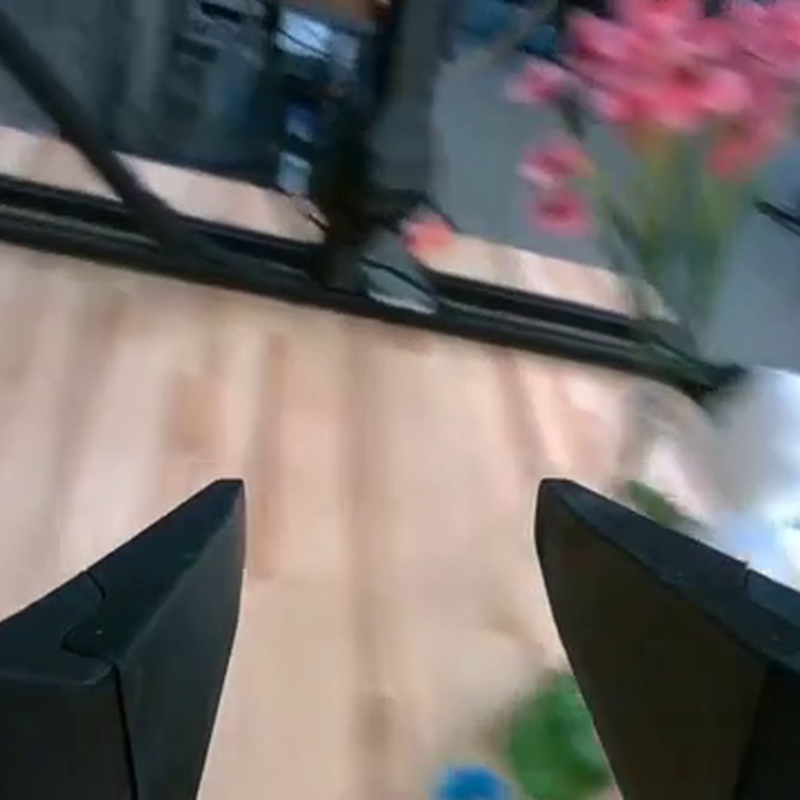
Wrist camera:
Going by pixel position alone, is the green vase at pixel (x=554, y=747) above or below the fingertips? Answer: below
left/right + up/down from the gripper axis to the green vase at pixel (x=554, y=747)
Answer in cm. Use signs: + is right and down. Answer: 10.0, 24.8
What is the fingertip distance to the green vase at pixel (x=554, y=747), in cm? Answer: 32.7
